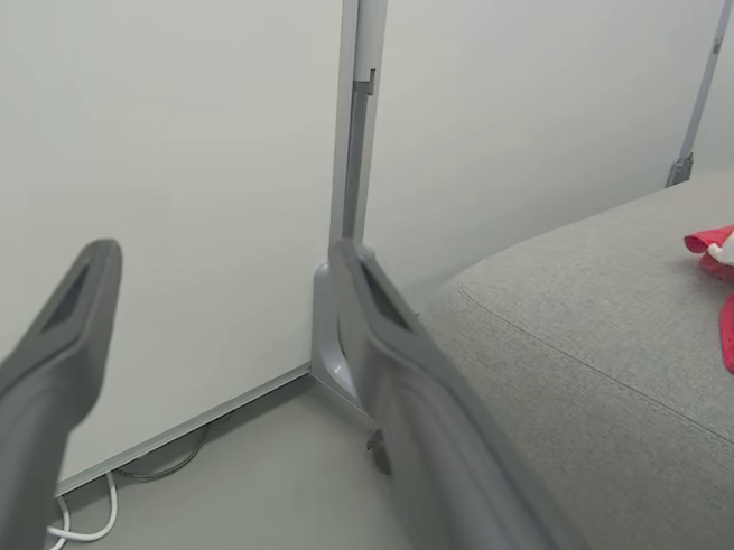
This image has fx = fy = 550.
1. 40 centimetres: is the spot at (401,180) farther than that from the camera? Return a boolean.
True
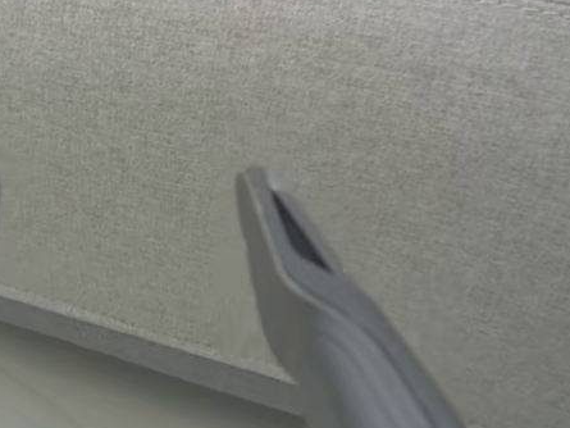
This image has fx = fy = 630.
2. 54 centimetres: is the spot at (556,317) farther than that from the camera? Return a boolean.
False
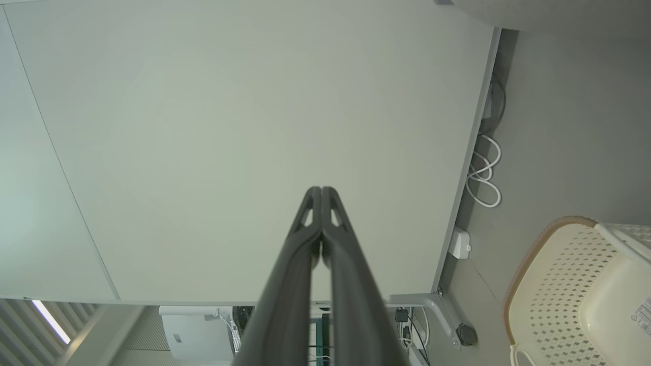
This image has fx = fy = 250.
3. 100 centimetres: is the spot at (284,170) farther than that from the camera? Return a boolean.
False
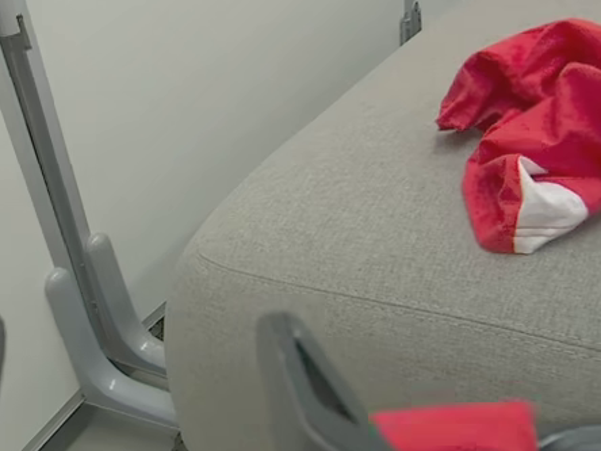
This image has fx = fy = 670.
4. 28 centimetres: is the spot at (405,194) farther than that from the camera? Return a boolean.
True
